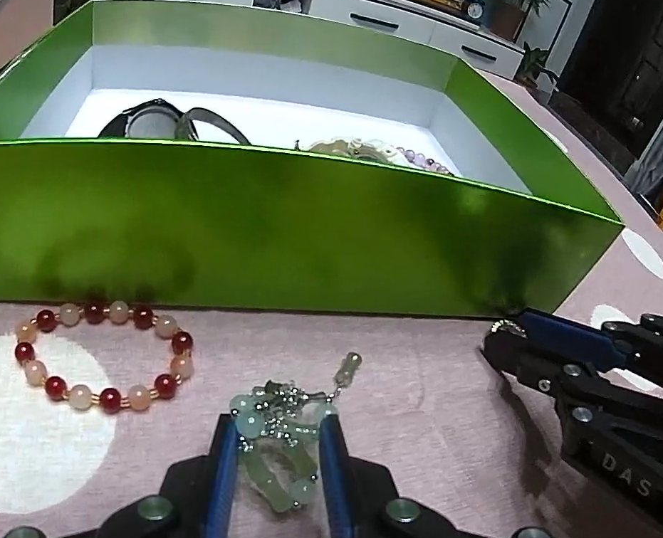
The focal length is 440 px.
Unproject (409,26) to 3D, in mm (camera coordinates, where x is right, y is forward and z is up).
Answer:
(392, 1800, 1131)

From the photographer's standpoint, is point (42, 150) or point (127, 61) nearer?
point (42, 150)

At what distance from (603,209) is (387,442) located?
0.16m

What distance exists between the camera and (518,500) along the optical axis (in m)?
0.15

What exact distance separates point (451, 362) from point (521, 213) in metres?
0.07

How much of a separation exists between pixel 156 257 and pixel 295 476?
85 millimetres

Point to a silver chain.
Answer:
[284, 455]

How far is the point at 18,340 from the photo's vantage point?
128 millimetres

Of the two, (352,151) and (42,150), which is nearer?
(42,150)

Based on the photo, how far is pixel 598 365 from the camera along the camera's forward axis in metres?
0.17

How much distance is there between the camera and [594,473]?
108 mm

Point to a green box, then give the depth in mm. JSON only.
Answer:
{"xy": [248, 220], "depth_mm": 138}

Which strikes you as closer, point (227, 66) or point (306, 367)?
point (306, 367)

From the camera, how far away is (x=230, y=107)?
292 mm

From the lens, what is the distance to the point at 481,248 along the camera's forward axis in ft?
0.56

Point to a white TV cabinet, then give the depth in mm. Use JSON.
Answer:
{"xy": [312, 0], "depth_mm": 1604}

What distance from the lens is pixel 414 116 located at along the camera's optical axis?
347 mm

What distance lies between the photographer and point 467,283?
0.605ft

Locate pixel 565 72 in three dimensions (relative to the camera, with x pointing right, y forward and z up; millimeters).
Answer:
(1632, 2478, 1366)

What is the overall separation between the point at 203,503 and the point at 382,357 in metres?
0.11
